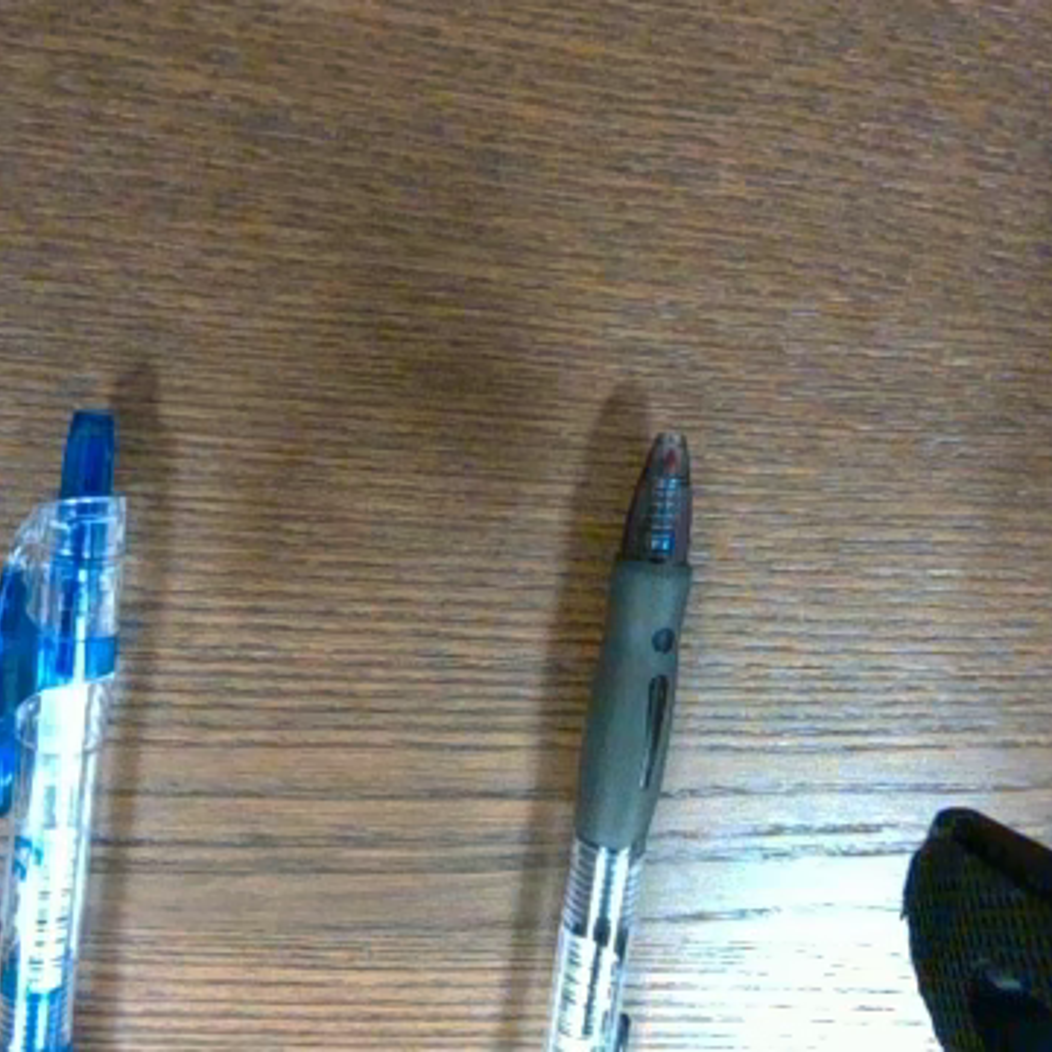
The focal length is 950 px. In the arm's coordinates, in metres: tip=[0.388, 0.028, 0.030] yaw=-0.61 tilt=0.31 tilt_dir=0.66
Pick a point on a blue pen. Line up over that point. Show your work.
Blue pen: pixel (59, 588)
Spot straight below the gripper: (433, 721)
Error right in the picture ≈ -0.047 m
Error up in the picture ≈ 0.022 m
Picture right, in the arm's axes = (cos(yaw), sin(yaw)) = (cos(-0.61), sin(-0.61)) = (0.820, -0.573)
Picture up, in the arm's axes = (-sin(yaw), cos(yaw)) = (0.573, 0.820)
Move = error right × picture right + error up × picture up = -0.047 × (0.820, -0.573) + 0.022 × (0.573, 0.820) = (-0.026, 0.045) m
Goal = tip + move = (0.388, 0.028) + (-0.026, 0.045) = (0.362, 0.073) m
Distance to move = √((-0.026)² + 0.045²) = 0.052 m
Lined up before moving (within 0.02 m)? 0.052 ≥ 0.02, so no
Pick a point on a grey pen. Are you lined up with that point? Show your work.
Grey pen: pixel (635, 676)
Spot straight below the gripper: (433, 721)
Error right in the picture ≈ 0.026 m
Error up in the picture ≈ 0.008 m
Picture right, in the arm's axes = (cos(yaw), sin(yaw)) = (cos(-0.61), sin(-0.61)) = (0.820, -0.573)
Picture up, in the arm's axes = (-sin(yaw), cos(yaw)) = (0.573, 0.820)
Move = error right × picture right + error up × picture up = 0.026 × (0.820, -0.573) + 0.008 × (0.573, 0.820) = (0.026, -0.008) m
Goal = tip + move = (0.388, 0.028) + (0.026, -0.008) = (0.414, 0.020) m
Distance to move = √(0.026² + (-0.008)²) = 0.027 m
Lined up (within 0.02 m)? 0.027 ≥ 0.02, so no
